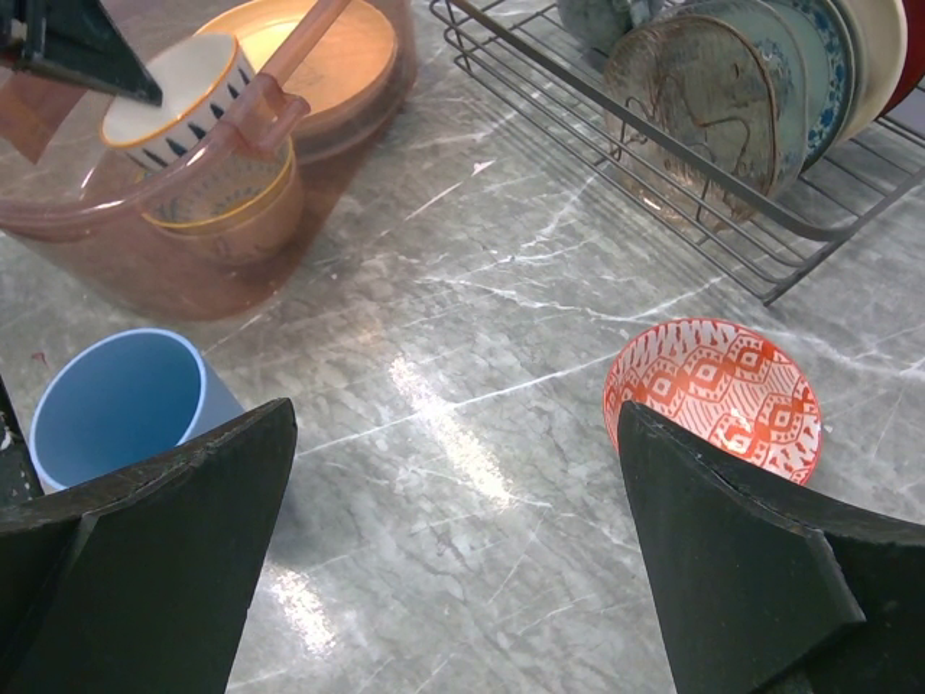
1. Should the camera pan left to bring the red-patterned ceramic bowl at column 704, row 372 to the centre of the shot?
no
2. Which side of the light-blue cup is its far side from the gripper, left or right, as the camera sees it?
left
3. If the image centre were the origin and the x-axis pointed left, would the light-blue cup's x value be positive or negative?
positive
